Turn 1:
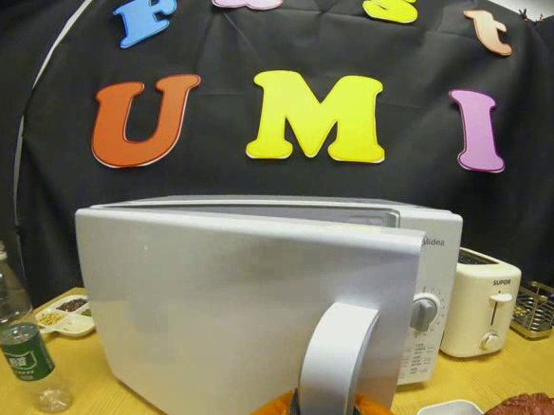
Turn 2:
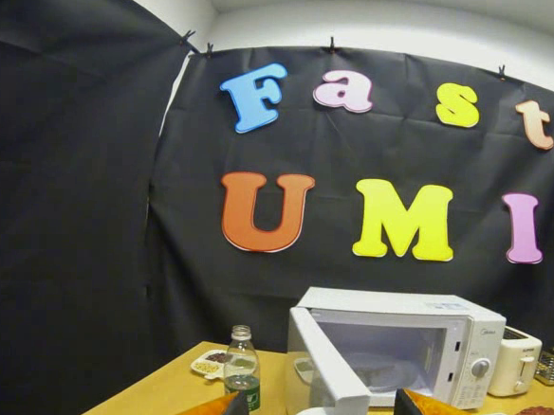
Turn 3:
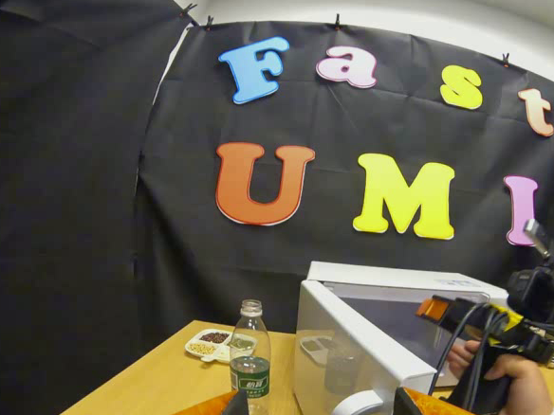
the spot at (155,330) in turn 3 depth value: 32.8 in
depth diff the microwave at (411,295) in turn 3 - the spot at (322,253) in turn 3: -18.2 in
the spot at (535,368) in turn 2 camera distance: 15.0 in
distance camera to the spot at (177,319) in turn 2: 35.2 in
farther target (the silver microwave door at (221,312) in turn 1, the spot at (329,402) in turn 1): the silver microwave door at (221,312) in turn 1
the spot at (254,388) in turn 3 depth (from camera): 13.3 in
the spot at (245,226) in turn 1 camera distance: 5.7 in
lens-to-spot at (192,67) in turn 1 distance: 28.4 in
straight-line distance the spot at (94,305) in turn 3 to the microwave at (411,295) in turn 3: 30.6 in
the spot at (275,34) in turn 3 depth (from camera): 40.5 in
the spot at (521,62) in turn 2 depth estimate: 37.0 in
